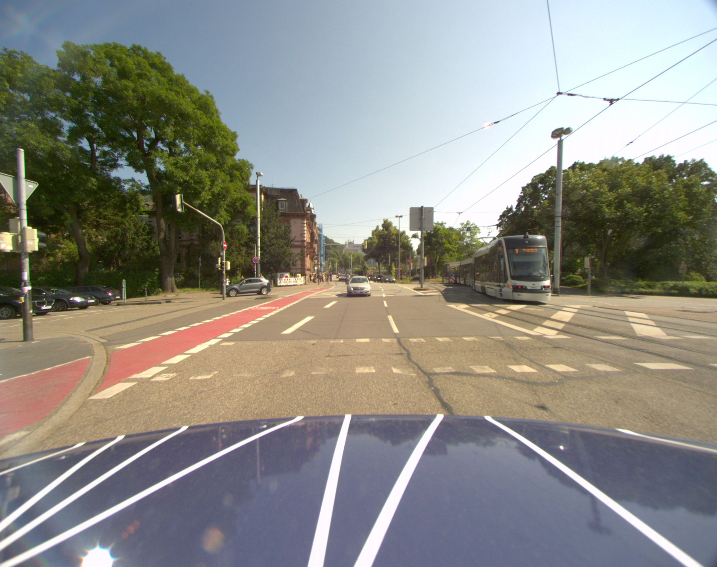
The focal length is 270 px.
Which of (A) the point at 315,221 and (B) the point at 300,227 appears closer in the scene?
(B) the point at 300,227

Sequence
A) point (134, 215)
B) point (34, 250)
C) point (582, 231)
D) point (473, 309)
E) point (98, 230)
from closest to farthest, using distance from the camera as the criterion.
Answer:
point (34, 250) → point (473, 309) → point (582, 231) → point (134, 215) → point (98, 230)

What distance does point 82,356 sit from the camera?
19.2 ft

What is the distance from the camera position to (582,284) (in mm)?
33345

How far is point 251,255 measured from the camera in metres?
28.9

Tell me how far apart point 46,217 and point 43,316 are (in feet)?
51.6

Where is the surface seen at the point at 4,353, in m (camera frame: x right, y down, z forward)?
(-8.20, 1.62, 6.00)

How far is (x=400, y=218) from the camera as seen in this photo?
50.7 meters

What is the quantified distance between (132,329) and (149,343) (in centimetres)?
314

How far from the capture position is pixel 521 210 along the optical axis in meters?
48.6

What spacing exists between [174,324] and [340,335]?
6.64 meters

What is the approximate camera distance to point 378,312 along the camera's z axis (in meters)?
12.5

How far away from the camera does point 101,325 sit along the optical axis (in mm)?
9986

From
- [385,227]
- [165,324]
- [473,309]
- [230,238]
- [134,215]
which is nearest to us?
[165,324]

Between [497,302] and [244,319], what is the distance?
14318mm

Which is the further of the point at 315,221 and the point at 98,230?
the point at 315,221

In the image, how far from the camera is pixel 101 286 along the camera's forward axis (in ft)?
71.6

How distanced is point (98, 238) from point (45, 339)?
124 ft

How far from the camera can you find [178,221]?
2337cm

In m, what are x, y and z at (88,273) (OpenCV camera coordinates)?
(-23.19, -0.89, 22.44)

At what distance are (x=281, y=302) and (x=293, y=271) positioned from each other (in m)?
21.8

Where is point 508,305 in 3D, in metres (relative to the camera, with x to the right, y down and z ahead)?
(8.07, 1.17, 15.04)

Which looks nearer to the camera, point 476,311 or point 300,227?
point 476,311
